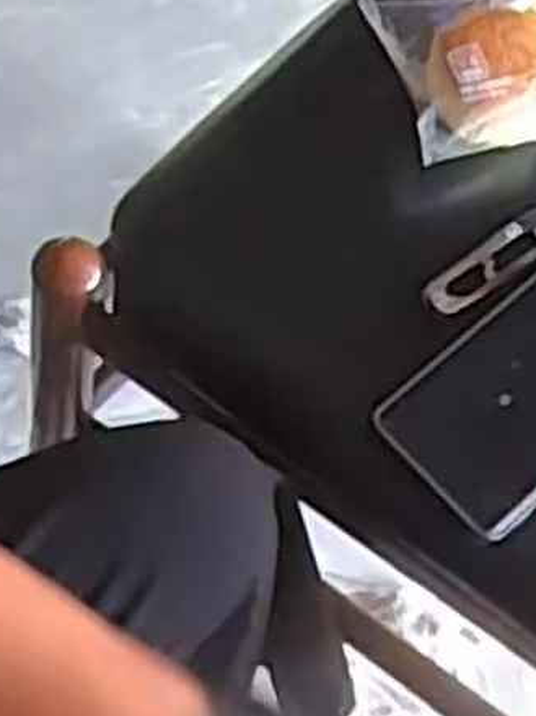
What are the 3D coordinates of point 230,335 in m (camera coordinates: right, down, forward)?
(-0.018, -0.011, 0.627)

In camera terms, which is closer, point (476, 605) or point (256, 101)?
point (476, 605)

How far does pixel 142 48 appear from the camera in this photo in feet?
3.991

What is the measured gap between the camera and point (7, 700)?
29.9 centimetres

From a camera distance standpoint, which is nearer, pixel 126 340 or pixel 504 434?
pixel 504 434

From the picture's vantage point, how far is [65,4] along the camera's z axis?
1.199m

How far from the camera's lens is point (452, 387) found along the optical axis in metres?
0.584

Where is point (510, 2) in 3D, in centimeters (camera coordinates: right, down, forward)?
(12.2, -17.9, 67.0)

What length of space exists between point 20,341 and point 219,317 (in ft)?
1.417

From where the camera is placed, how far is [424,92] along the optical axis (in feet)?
2.099

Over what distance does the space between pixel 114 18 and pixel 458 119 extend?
2.161 feet

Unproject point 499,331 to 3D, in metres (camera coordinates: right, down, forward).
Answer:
(0.103, -0.012, 0.599)

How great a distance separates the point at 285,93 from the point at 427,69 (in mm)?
74

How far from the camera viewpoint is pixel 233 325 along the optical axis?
24.78 inches

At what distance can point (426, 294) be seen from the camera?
0.611 meters

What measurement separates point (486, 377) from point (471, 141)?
123 mm

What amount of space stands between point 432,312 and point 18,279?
53.8cm

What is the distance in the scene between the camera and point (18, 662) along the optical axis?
0.298 meters

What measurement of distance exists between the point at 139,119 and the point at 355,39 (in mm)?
511

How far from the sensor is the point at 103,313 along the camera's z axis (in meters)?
0.637
